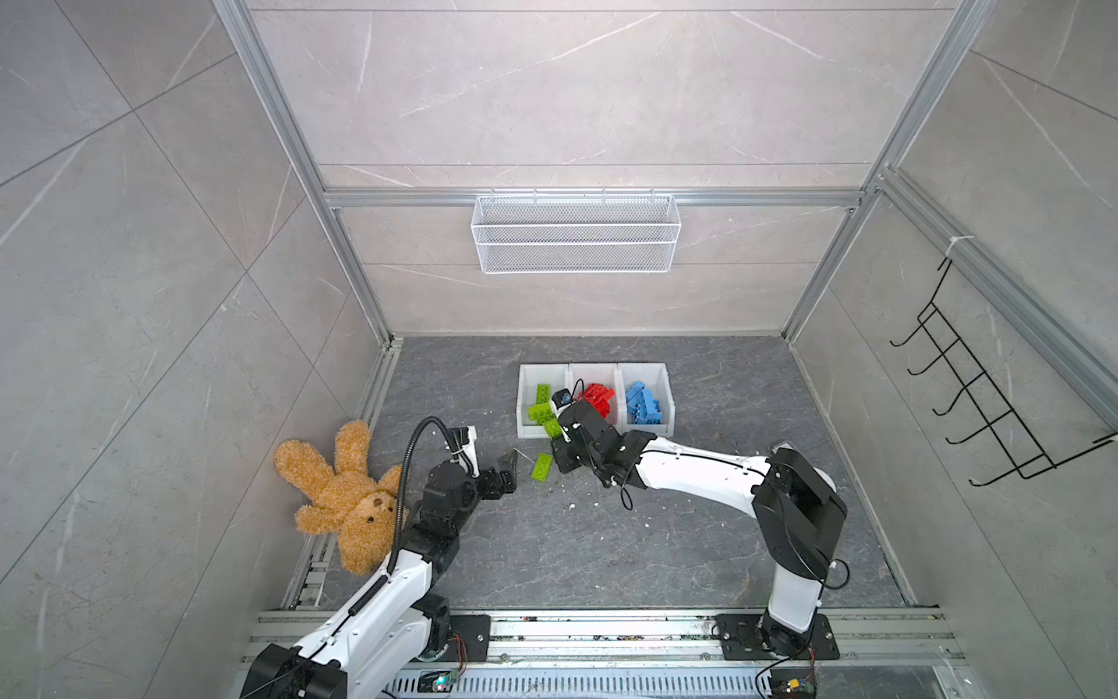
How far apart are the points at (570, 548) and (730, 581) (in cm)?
31.4
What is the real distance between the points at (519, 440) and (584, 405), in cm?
36.4
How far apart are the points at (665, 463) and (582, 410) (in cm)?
15.7
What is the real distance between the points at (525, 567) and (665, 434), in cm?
42.2
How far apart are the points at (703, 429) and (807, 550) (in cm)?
58.3
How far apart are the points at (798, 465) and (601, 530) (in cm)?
48.3
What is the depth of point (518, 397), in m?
1.00
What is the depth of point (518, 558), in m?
0.84
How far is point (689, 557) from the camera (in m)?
0.84
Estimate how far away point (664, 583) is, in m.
0.81
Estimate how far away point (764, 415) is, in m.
1.06
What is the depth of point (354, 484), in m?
0.85
